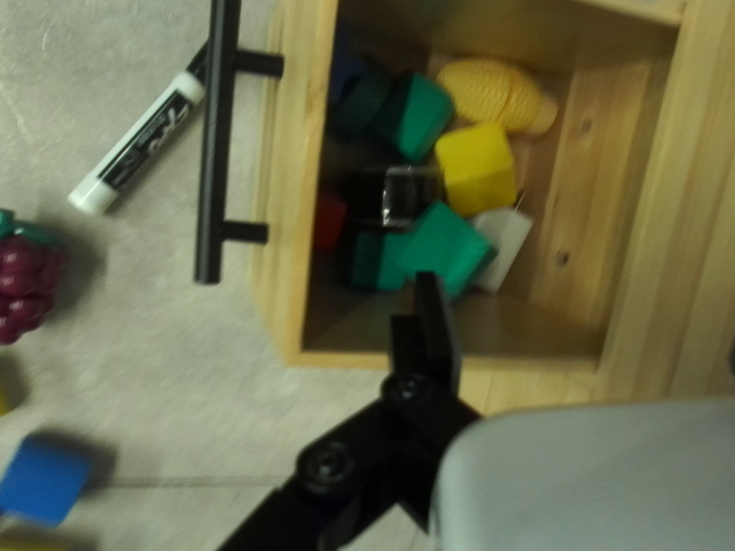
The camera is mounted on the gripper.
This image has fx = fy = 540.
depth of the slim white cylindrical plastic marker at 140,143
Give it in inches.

around 11.3 in

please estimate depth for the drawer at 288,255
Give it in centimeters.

around 20.0 cm

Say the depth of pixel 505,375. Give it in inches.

around 12.1 in

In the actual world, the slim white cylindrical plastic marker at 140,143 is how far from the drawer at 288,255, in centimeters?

around 14.1 cm

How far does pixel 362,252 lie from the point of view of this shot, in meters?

around 0.307 m

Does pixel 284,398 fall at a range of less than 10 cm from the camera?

no

